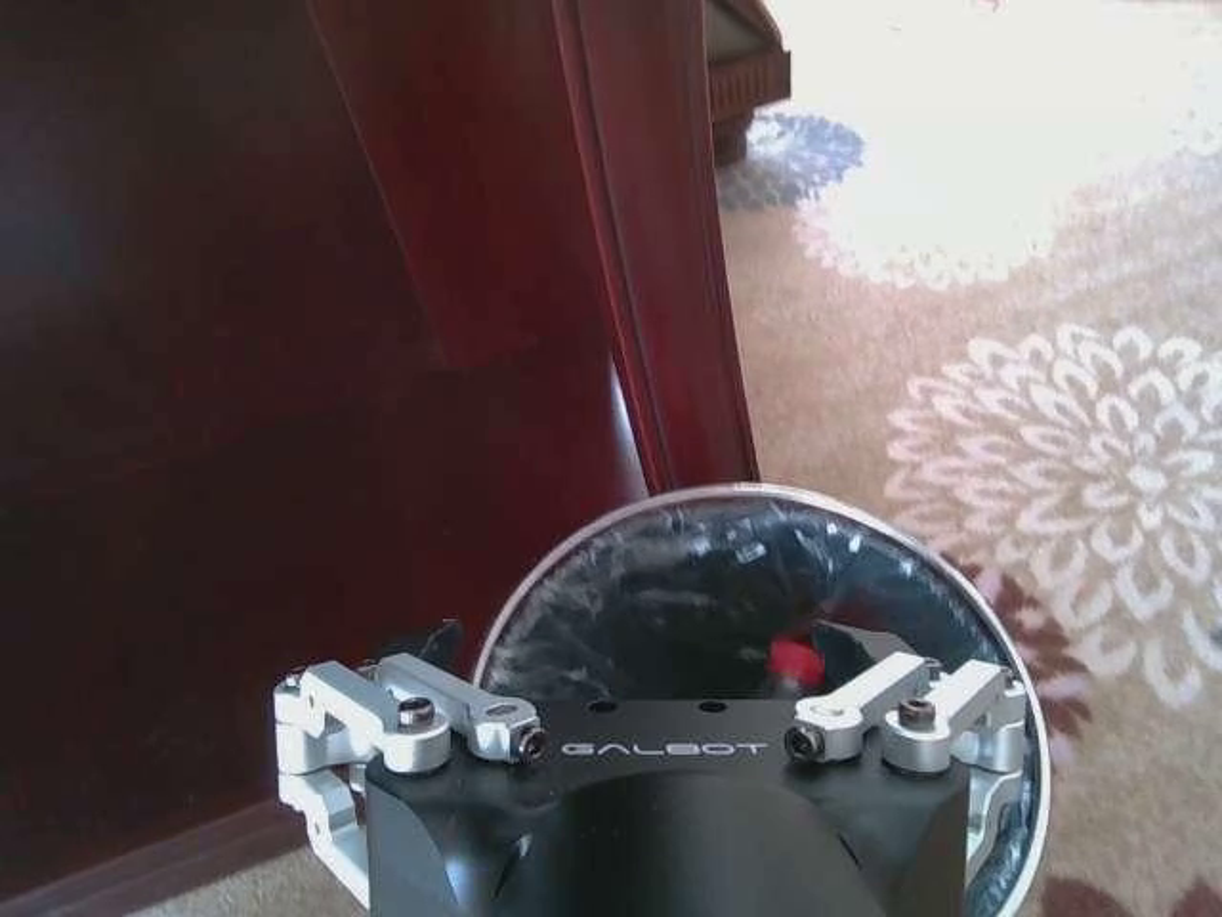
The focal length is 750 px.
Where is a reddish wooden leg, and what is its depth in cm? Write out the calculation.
Pixel: (659, 325)
Edges: (598, 247), (721, 233)
Apparent size = √((721 - 598)² + (247 - 233)²) = 124 px
Real size ≈ 6.8 cm
Distance from the camera = focal length · real size / apparent size = 750 · 6.8 / 124 = 41.1 cm
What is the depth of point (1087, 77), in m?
1.310
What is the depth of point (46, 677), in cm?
62.2
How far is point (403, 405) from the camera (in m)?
0.794
